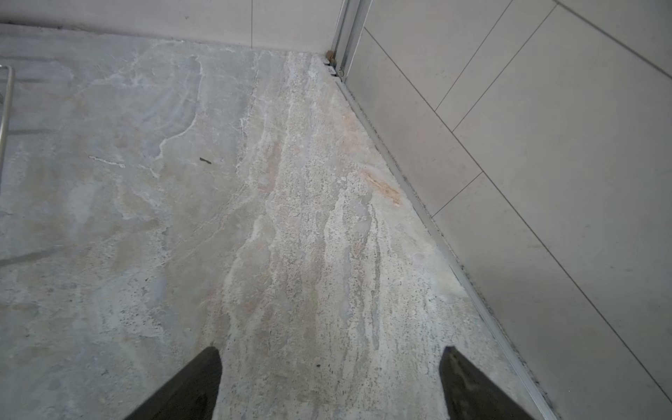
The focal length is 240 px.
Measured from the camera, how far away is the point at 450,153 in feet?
0.98

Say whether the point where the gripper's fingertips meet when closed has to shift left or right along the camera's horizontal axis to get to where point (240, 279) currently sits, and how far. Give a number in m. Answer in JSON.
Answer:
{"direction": "left", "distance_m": 0.062}

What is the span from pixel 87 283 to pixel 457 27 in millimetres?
405

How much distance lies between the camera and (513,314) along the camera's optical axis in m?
0.27

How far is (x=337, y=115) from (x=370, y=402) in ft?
0.98

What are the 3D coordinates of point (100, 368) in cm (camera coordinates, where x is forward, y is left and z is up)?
(13.4, 12.7, -7.5)

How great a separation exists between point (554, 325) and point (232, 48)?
0.50 m

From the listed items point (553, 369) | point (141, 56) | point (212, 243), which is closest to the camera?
point (212, 243)

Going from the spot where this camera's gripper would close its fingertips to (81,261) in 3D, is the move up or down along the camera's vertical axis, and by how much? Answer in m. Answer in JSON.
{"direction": "up", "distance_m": 0.029}

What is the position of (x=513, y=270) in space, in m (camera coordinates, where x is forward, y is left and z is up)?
(0.262, -0.212, -0.045)

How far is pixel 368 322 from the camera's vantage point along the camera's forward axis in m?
0.19

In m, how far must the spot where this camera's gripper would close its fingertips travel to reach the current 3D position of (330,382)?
0.09

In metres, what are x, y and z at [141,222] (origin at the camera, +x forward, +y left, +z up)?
(0.181, 0.140, 0.003)

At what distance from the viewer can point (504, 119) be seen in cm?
24.4

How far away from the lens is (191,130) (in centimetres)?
24.0

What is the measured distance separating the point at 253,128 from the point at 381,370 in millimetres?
252

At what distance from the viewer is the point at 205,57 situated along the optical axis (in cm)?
30.4

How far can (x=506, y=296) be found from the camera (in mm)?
272

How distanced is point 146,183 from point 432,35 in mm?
353

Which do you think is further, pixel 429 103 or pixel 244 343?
pixel 429 103

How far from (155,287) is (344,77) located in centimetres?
44.2

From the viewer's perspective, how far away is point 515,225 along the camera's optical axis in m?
0.25

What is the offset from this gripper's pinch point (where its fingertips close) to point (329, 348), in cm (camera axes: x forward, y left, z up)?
(7.9, -0.6, -3.4)

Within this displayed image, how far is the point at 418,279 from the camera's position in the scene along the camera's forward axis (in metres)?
0.23

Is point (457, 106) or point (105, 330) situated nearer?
point (105, 330)

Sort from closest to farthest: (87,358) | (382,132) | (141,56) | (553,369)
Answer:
(87,358), (553,369), (141,56), (382,132)

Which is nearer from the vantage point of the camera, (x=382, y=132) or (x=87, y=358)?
(x=87, y=358)
